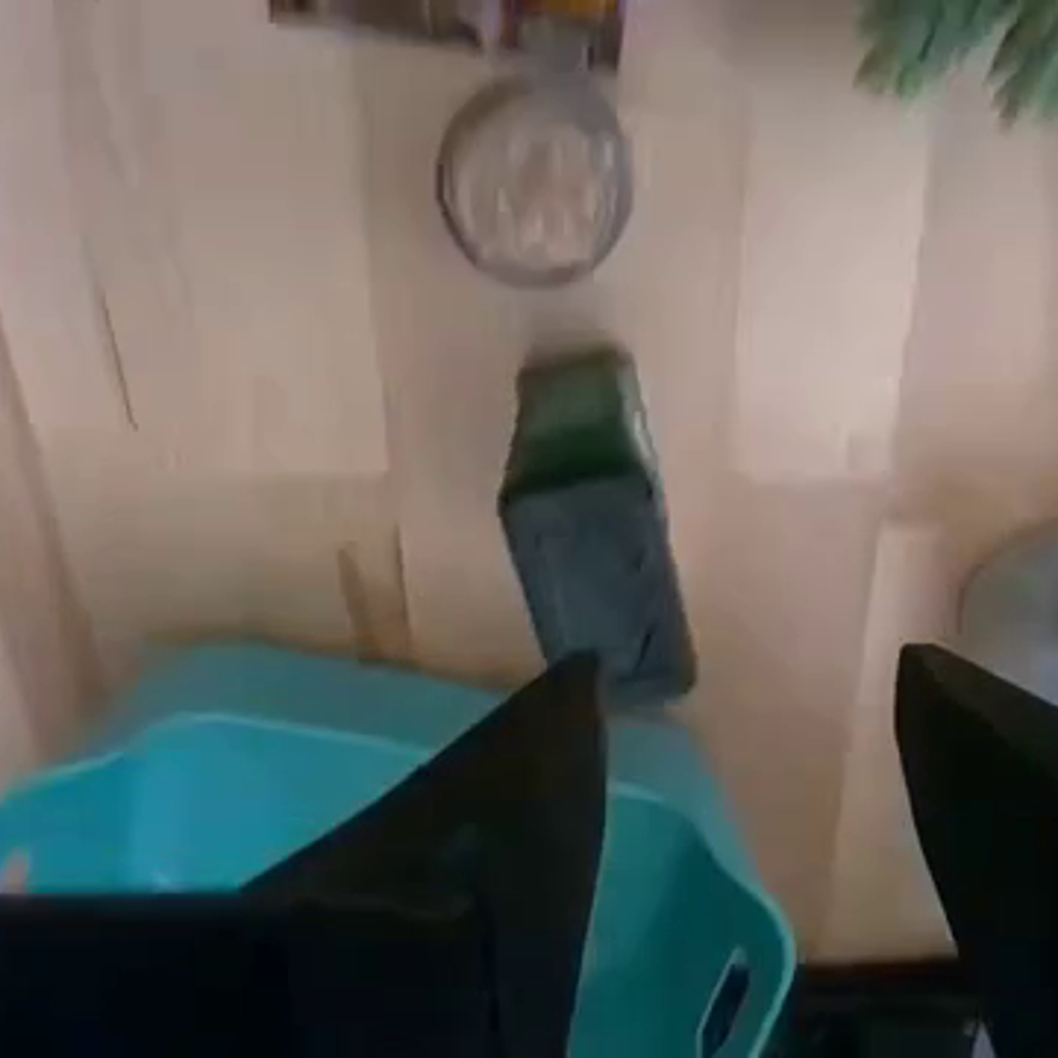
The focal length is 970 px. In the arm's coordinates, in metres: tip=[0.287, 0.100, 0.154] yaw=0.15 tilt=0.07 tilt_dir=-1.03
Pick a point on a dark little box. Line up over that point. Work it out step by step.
Dark little box: pixel (598, 524)
Going straight down, the gripper lands at: (681, 348)
Offset right in the picture ≈ -0.019 m
Offset up in the picture ≈ -0.014 m
Picture right, in the arm's axes = (cos(yaw), sin(yaw)) = (cos(0.15), sin(0.15)) = (0.989, 0.149)
Picture up, in the arm's axes = (-sin(yaw), cos(yaw)) = (-0.149, 0.989)
Move = offset right × picture right + offset up × picture up = -0.019 × (0.989, 0.149) + (-0.014) × (-0.149, 0.989) = (-0.017, -0.017) m
Goal = tip + move = (0.287, 0.100) + (-0.017, -0.017) = (0.270, 0.083) m
Length of the move = √((-0.017)² + (-0.017)²) = 0.024 m
Lined up to begin with (within 0.02 m)? 0.024 ≥ 0.02, so no
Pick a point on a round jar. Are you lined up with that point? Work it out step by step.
Round jar: pixel (533, 171)
Going straight down, the gripper lands at: (681, 348)
Offset right in the picture ≈ -0.031 m
Offset up in the picture ≈ 0.049 m
Picture right, in the arm's axes = (cos(yaw), sin(yaw)) = (cos(0.15), sin(0.15)) = (0.989, 0.149)
Picture up, in the arm's axes = (-sin(yaw), cos(yaw)) = (-0.149, 0.989)
Move = offset right × picture right + offset up × picture up = -0.031 × (0.989, 0.149) + 0.049 × (-0.149, 0.989) = (-0.038, 0.044) m
Goal = tip + move = (0.287, 0.100) + (-0.038, 0.044) = (0.249, 0.144) m
Length of the move = √((-0.038)² + 0.044²) = 0.058 m
Lined up (within 0.02 m)? 0.058 ≥ 0.02, so no
